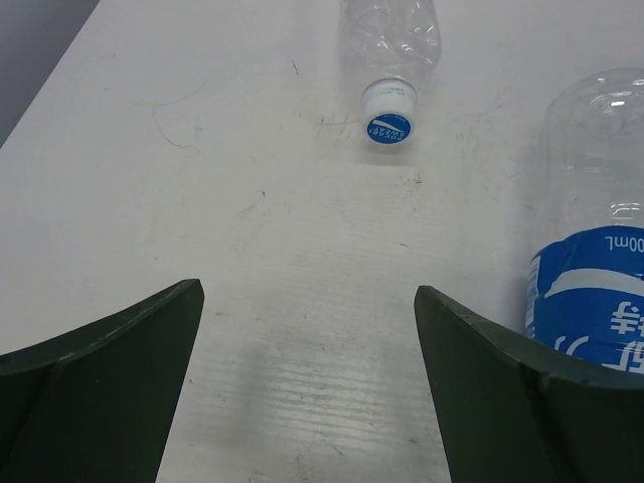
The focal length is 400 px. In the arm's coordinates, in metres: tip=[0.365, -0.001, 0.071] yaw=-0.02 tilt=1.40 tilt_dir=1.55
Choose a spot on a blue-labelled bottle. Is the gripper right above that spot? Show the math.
Blue-labelled bottle: pixel (585, 312)
Where the gripper would land: (315, 337)
Offset right in the picture ~ 0.103 m
Offset up in the picture ~ -0.007 m (measured in the arm's xy plane; from this camera angle, the point appears above the landing spot)
Picture right, in the arm's axes = (cos(yaw), sin(yaw)) = (cos(-0.02), sin(-0.02)) = (1.000, -0.020)
Picture up, in the arm's axes = (-sin(yaw), cos(yaw)) = (0.020, 1.000)
Move = offset right * picture right + offset up * picture up = 0.103 * (1.000, -0.020) + (-0.007) * (0.020, 1.000) = (0.103, -0.009) m
New position = tip + move = (0.365, -0.001) + (0.103, -0.009) = (0.468, -0.010) m
Distance to move = sqrt(0.103**2 + (-0.009)**2) = 0.103 m
Lined up (within 0.02 m)? 0.103 >= 0.02, so no
